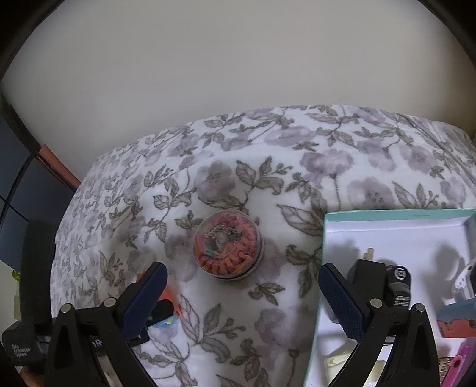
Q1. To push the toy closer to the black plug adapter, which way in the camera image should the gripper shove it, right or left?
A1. Right.

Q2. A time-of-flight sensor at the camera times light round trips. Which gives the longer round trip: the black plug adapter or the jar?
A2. The jar.

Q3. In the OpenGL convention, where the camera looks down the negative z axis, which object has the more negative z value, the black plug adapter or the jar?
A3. The jar.

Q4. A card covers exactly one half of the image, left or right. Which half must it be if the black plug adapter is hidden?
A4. Right.

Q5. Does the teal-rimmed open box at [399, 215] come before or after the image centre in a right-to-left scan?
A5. Before.

